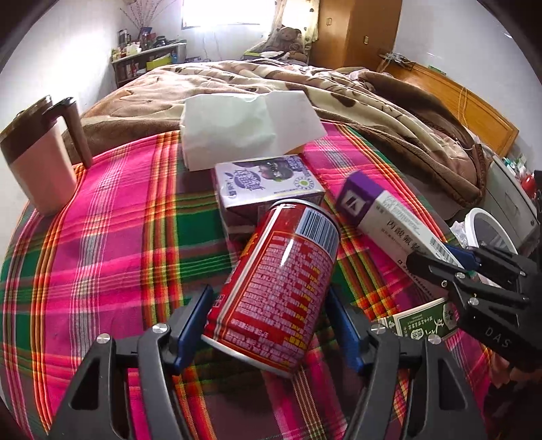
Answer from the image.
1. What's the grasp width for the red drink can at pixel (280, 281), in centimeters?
4.5 cm
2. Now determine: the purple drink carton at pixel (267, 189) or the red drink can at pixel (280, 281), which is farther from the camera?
the purple drink carton
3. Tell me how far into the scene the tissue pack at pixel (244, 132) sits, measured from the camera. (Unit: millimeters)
176 mm
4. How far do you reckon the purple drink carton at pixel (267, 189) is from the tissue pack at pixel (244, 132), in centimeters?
7.8 cm
